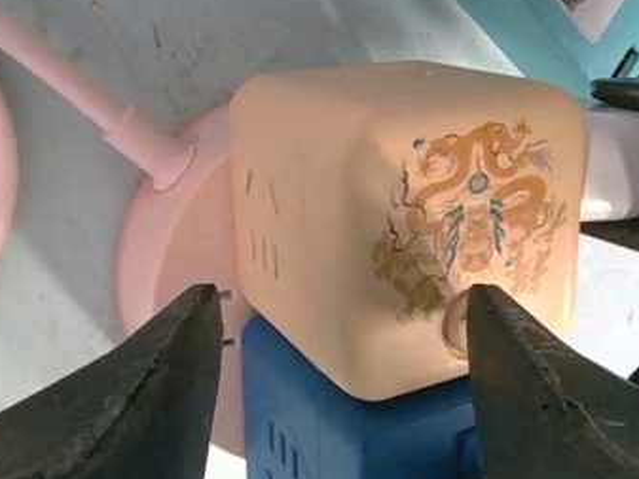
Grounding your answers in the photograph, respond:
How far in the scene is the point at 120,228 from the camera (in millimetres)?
210

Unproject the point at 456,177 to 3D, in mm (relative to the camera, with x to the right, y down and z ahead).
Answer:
(25, -11, 146)

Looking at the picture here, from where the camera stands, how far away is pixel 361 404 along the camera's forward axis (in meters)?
0.161

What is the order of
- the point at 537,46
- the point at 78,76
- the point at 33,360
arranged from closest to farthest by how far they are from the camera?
1. the point at 78,76
2. the point at 33,360
3. the point at 537,46

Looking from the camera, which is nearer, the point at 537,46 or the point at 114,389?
the point at 114,389

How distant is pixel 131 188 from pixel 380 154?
0.296 ft

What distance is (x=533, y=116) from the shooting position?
150 millimetres

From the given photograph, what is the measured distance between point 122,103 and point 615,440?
0.487 feet

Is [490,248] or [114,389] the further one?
[490,248]

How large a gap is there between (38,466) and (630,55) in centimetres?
22.0

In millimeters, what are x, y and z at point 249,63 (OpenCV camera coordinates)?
(-18, -47, 214)

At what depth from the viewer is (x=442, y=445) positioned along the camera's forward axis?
0.532 ft

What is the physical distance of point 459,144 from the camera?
0.144 metres

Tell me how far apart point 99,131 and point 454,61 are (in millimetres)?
109

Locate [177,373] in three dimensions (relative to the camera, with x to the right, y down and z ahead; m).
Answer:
(-0.019, 0.018, 0.110)

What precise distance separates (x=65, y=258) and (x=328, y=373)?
0.278 feet

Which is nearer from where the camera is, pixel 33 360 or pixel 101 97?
pixel 101 97

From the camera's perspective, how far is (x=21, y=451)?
77mm

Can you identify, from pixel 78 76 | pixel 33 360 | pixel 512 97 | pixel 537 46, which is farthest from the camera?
pixel 537 46

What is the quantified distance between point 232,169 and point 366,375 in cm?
5.8

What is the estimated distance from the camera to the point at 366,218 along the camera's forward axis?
0.466ft

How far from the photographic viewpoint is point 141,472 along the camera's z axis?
9.3 centimetres

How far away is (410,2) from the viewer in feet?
0.762
